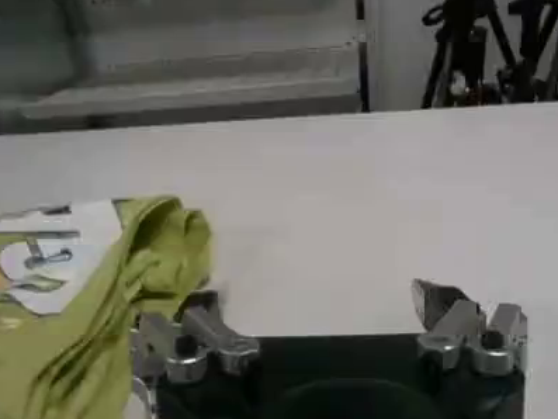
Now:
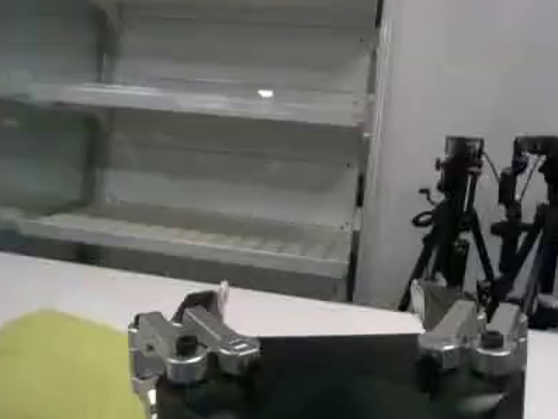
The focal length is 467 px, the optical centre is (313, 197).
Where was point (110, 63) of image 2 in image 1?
out of view
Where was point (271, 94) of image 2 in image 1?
out of view
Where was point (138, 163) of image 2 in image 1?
[120, 21]
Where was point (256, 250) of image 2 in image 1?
[264, 85]
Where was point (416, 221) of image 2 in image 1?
[427, 19]
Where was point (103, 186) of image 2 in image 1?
[93, 54]
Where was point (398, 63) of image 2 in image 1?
out of view
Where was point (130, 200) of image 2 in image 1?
[125, 63]
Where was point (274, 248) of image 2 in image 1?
[282, 78]
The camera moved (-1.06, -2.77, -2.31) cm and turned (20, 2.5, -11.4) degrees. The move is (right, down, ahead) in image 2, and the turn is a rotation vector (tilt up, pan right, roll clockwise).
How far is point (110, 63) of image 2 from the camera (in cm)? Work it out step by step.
Match in image 1: out of view, so can't triangulate
Depth ≈ 157.5 cm
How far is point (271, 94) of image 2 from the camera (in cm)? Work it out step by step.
Match in image 1: out of view, so can't triangulate
Depth ≈ 149.2 cm
